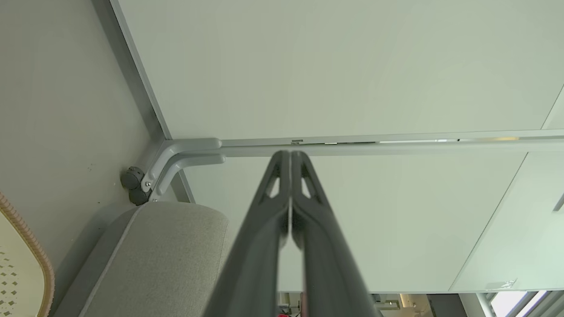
Of pixel x=271, y=32 and pixel x=460, y=141, the one farther from the camera is pixel x=460, y=141.
The distance from the camera to pixel x=303, y=26 comes out to 70.4 centimeters.
From the viewpoint of this photo, pixel x=190, y=38 is 73.7 centimeters away.
Of pixel x=482, y=149 and pixel x=72, y=75, the more distant from the viewpoint is pixel x=482, y=149.
The picture puts pixel x=387, y=133 at a depth of 90.4 centimeters.
